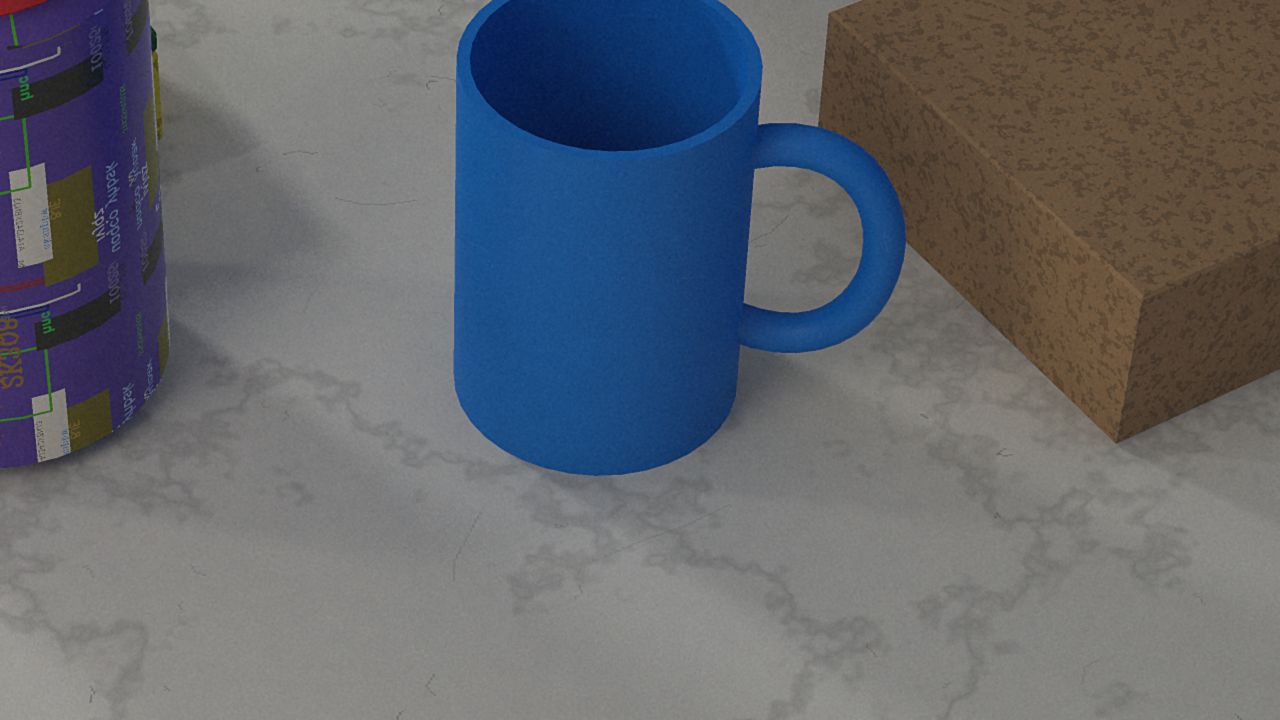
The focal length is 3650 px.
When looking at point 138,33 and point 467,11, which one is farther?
point 467,11

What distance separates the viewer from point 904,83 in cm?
90.7

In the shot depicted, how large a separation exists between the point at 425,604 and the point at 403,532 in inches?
0.93

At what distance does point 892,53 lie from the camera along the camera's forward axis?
35.96 inches

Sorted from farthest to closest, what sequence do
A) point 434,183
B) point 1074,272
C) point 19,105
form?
1. point 434,183
2. point 1074,272
3. point 19,105

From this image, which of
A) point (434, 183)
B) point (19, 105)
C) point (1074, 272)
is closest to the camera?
point (19, 105)

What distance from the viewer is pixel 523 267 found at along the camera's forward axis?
0.83 m

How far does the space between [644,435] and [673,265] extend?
52 mm

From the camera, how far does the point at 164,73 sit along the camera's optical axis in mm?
972

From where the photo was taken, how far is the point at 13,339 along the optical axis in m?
0.83

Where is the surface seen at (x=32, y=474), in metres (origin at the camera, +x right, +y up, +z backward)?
(-0.143, -0.027, -0.861)

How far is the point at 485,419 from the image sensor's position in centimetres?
87.2

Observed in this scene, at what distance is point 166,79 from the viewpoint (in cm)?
97.1

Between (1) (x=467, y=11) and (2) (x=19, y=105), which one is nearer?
(2) (x=19, y=105)

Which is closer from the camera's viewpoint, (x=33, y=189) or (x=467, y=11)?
(x=33, y=189)

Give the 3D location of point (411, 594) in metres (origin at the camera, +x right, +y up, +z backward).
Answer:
(-0.052, -0.054, -0.837)

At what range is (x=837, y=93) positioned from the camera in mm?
937

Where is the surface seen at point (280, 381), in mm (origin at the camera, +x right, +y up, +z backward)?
(-87, -5, -887)

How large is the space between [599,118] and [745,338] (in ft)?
0.21

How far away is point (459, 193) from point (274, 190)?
11.1 centimetres

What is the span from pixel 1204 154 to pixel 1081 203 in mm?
38

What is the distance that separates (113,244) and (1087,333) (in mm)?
233

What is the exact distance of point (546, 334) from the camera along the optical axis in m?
0.84
